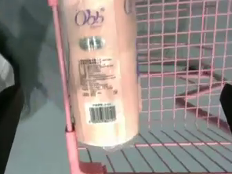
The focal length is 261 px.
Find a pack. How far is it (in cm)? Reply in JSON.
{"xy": [94, 55], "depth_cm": 27.0}
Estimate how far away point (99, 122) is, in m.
0.298
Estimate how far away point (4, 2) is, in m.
0.814
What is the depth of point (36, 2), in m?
0.820
